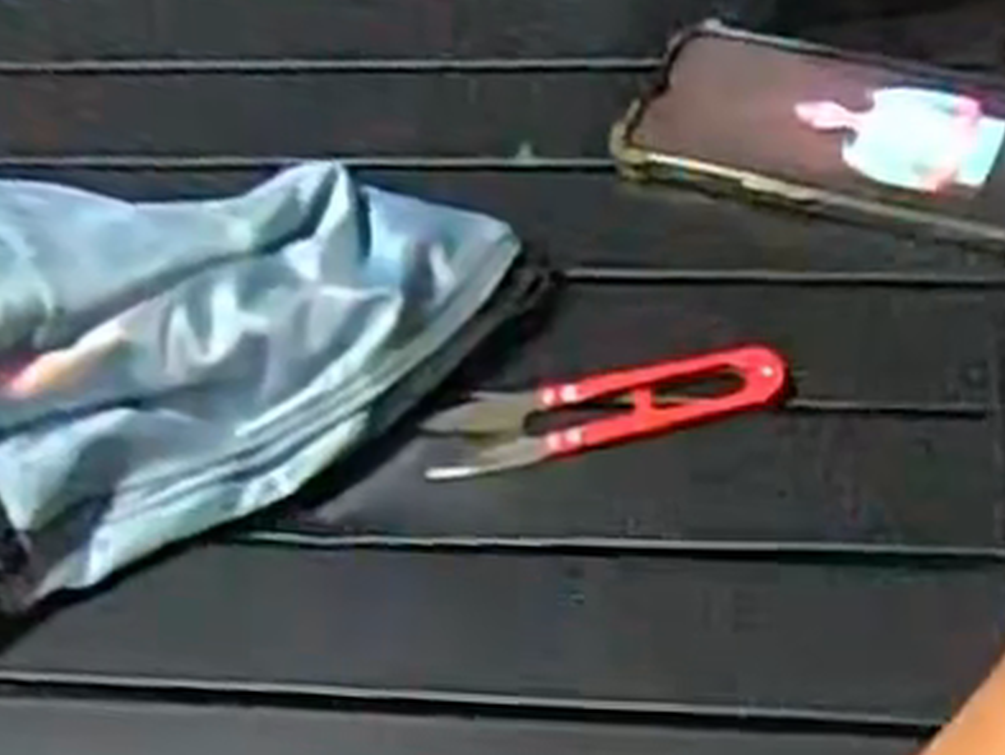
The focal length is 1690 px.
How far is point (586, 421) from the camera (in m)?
0.545
